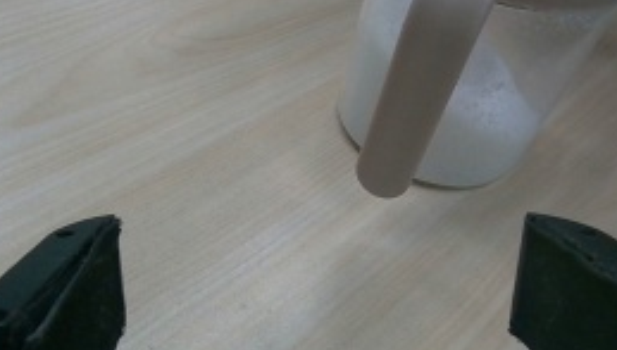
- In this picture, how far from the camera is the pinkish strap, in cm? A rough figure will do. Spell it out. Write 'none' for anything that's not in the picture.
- Thirteen centimetres
